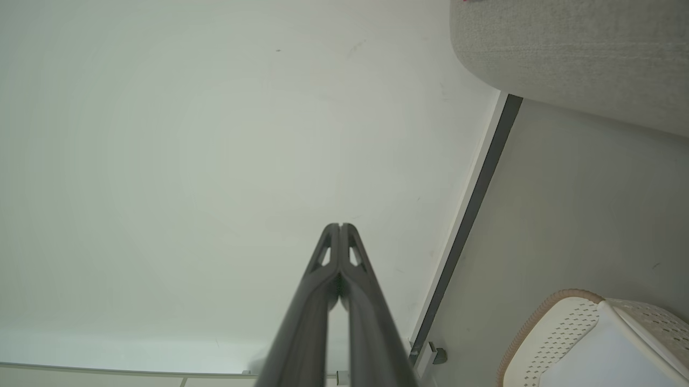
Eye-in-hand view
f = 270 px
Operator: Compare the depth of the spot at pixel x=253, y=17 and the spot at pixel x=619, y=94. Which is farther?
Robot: The spot at pixel x=253, y=17.
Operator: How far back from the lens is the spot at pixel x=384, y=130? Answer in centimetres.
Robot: 67.2 centimetres.
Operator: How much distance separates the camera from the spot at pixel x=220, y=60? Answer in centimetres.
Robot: 57.7 centimetres.
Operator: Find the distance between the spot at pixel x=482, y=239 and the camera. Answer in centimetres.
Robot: 77.2 centimetres.
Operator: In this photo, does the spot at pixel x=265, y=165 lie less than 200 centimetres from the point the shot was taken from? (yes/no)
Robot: Yes.
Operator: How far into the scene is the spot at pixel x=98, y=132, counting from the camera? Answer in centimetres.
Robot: 61.5 centimetres.
